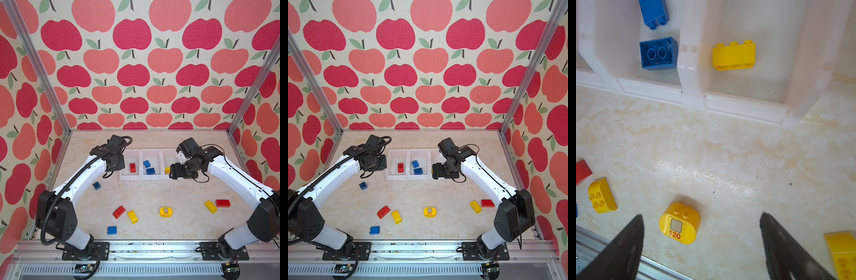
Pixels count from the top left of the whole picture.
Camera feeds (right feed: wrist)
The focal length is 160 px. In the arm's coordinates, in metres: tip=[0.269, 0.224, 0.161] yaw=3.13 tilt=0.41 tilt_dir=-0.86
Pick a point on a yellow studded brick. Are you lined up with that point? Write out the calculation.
Yellow studded brick: at (733, 55)
Going straight down, the gripper lands at: (727, 152)
Error right in the picture ~ 0.009 m
Error up in the picture ~ 0.118 m
Picture right, in the arm's axes = (cos(yaw), sin(yaw)) = (cos(3.13), sin(3.13)) = (-1.000, 0.012)
Picture up, in the arm's axes = (-sin(yaw), cos(yaw)) = (-0.012, -1.000)
Move = error right * picture right + error up * picture up = 0.009 * (-1.000, 0.012) + 0.118 * (-0.012, -1.000) = (-0.010, -0.118) m
Target = tip + move = (0.269, 0.224) + (-0.010, -0.118) = (0.259, 0.106) m
Distance to move = sqrt((-0.010)**2 + (-0.118)**2) = 0.118 m
Lined up (within 0.02 m)? 0.118 >= 0.02, so no
